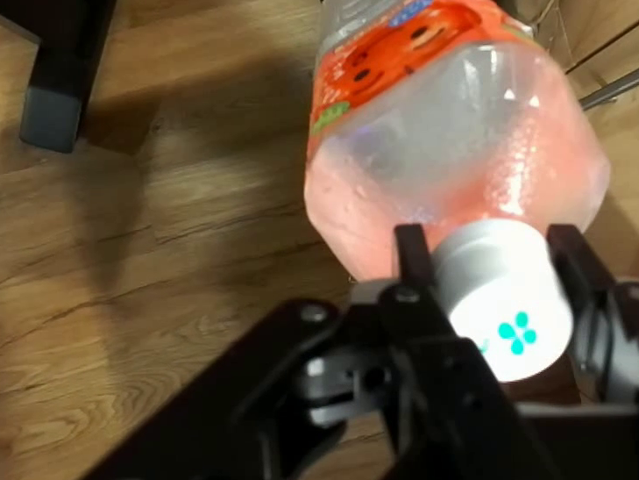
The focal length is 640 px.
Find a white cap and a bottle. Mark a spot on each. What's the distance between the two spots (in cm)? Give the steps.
White cap: pixel (500, 295), depth ≈ 14.6 cm
Bottle: pixel (454, 148), depth ≈ 18.0 cm
Gap across the image ≈ 3.7 cm
Depth gap = 18.0 − 14.6 = 3.4 cm
Total distance = √(gap across the image² + depth gap²) = √(3.7² + 3.4²) = 5.0 cm
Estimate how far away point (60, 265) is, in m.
1.006
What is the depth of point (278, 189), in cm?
102.2
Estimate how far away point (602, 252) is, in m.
0.710
